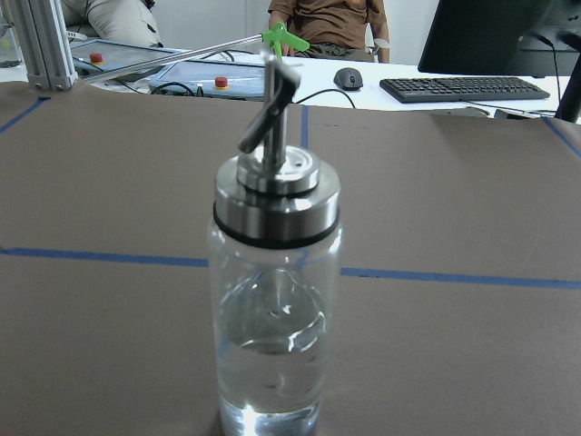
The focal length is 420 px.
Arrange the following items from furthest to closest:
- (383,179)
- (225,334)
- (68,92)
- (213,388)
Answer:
(68,92), (383,179), (213,388), (225,334)

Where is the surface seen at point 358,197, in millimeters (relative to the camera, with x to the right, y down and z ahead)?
(75, -22, 475)

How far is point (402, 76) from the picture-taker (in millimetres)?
1212

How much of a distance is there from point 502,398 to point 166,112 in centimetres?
56.2

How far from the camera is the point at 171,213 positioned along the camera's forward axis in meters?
0.425

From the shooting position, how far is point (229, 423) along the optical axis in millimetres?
232

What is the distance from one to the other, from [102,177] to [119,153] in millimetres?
59

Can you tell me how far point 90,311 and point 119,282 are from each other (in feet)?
0.108

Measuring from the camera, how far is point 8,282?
33.6 centimetres

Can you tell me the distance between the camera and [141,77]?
1.014 meters

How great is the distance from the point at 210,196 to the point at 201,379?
22.3cm

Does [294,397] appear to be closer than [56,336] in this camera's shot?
Yes

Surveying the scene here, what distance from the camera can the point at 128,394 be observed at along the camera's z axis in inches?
10.44

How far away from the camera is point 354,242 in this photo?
40.6cm

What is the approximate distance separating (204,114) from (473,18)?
0.489 metres

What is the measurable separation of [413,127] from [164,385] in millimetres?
528

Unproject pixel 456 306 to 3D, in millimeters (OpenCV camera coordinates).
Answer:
(136, 74, 346)

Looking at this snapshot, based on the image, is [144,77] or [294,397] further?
[144,77]

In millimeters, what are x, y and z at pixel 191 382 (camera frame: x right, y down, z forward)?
(-66, 109, 275)

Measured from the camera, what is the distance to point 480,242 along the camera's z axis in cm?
42.1

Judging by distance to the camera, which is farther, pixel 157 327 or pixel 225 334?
pixel 157 327

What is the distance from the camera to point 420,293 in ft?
1.166

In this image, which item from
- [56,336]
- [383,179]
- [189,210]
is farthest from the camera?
[383,179]
